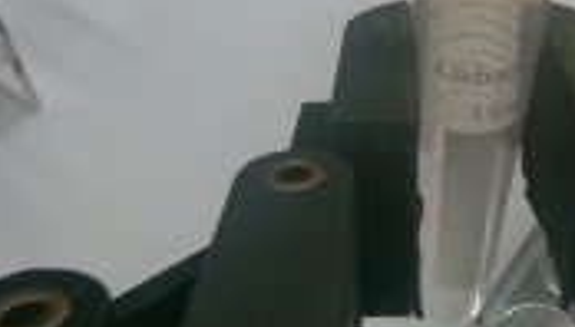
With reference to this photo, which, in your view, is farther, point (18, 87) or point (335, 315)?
point (18, 87)

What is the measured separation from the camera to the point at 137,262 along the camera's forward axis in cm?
26.8

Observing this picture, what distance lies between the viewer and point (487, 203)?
9.7 centimetres

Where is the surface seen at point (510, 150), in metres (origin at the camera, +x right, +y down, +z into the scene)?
(0.029, -0.002, 0.091)

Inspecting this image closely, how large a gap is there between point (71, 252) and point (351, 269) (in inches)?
8.85

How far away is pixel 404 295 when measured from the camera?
82 mm

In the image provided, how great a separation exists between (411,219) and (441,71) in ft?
0.06

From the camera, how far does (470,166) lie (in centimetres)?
9.1

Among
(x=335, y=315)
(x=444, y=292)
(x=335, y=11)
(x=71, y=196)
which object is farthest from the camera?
(x=335, y=11)

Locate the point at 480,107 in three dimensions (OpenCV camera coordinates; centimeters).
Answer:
(2.2, -0.6, 8.1)

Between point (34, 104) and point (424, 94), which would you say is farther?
point (34, 104)

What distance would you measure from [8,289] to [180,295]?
15 millimetres

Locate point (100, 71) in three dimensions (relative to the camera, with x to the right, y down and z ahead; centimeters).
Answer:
(-8.0, -4.2, 33.3)

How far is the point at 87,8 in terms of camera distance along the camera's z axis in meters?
0.36

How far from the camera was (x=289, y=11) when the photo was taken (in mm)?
347

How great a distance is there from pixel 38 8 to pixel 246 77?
0.385 feet

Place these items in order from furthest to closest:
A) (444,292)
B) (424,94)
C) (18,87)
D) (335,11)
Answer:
1. (335,11)
2. (18,87)
3. (444,292)
4. (424,94)

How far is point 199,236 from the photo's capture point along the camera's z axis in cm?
27.1

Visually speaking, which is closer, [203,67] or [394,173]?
[394,173]

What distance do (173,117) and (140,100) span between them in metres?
0.02

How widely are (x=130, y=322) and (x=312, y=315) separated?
0.069 ft

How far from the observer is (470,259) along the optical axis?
112mm

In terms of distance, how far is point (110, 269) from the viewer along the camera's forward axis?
10.51 inches
